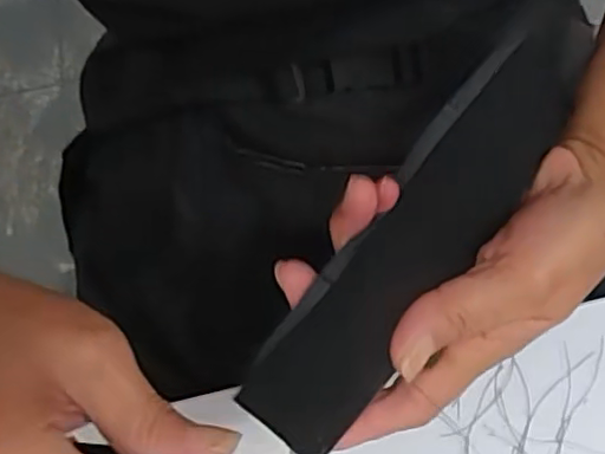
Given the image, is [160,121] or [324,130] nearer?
[324,130]

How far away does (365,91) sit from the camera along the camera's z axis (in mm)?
359

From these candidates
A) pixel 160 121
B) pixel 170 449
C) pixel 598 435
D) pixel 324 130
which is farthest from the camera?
pixel 160 121

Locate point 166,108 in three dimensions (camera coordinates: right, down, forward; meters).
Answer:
(-0.074, -0.067, 0.412)

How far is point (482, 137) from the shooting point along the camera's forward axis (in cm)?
26.8

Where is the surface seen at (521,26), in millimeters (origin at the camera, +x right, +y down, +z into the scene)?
(95, -87, 291)

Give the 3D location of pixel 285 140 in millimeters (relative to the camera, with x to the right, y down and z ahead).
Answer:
(-8, -47, 384)

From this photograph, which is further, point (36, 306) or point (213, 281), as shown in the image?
point (213, 281)

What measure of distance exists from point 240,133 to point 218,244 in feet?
0.228

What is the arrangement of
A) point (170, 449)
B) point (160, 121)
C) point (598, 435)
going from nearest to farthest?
point (170, 449)
point (598, 435)
point (160, 121)

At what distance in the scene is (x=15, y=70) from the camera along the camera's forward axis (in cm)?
147.4

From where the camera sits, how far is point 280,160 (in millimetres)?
390

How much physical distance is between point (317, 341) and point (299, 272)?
0.085ft

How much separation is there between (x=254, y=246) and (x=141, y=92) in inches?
4.38

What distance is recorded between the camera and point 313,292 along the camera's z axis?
25.6cm

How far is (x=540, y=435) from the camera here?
0.336m

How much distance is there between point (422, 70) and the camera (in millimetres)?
360

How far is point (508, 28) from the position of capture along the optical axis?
28.8cm

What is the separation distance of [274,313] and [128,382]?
20.2 centimetres

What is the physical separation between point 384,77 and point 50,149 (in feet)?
3.863

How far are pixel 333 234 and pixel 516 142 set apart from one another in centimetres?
8.1

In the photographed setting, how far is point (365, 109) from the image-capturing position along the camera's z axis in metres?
0.363
